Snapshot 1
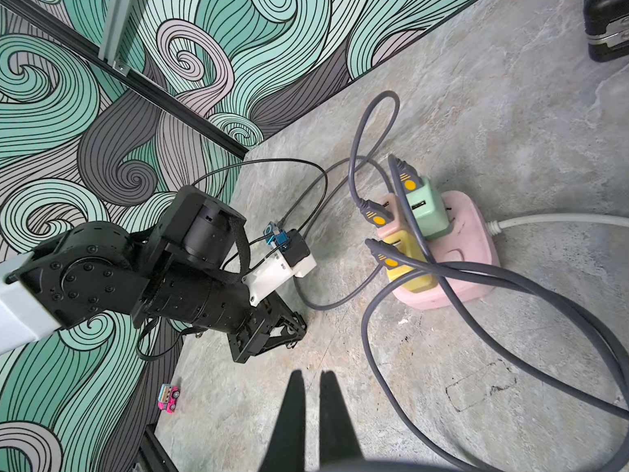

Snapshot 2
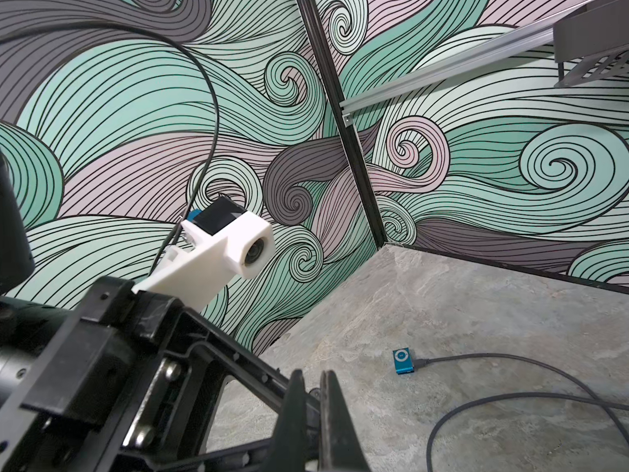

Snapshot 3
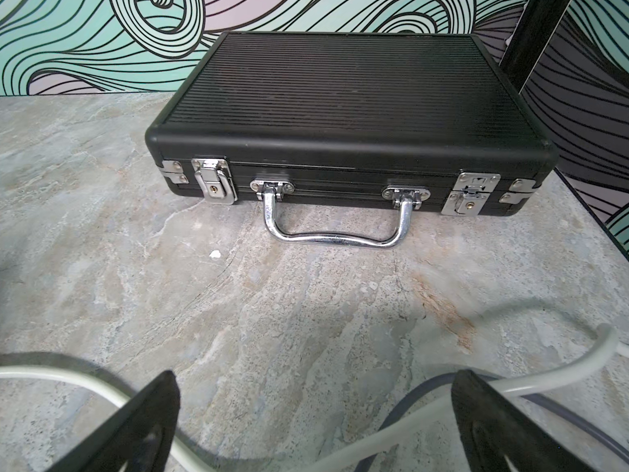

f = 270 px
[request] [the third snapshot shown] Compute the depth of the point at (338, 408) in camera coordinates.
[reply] 0.158 m or so.
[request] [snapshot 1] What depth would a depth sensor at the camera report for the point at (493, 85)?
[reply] The point at (493, 85) sits about 0.323 m away.
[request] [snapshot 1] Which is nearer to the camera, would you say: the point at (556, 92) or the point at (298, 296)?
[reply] It's the point at (556, 92).
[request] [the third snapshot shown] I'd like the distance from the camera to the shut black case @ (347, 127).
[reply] The depth is 0.210 m.
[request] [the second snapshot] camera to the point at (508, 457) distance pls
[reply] 0.329 m, roughly.
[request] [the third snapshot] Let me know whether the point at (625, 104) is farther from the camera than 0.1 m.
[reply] yes
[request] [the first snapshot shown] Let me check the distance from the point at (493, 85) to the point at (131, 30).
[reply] Straight line: 0.696 m.
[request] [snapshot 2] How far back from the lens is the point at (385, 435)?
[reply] That's 0.393 m.
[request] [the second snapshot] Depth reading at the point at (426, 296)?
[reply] I'd estimate 0.597 m.
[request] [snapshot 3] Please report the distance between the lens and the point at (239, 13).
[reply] Estimated at 0.353 m.
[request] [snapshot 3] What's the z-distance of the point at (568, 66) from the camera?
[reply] It's about 0.310 m away.
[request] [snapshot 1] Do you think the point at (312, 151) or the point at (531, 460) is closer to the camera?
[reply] It looks like the point at (531, 460) is nearer.
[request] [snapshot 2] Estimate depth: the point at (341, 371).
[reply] Depth: 0.507 m.
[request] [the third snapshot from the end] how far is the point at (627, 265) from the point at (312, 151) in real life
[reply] Approximately 0.468 m.
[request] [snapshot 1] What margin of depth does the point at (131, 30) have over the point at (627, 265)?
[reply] Depth difference is 0.377 m.
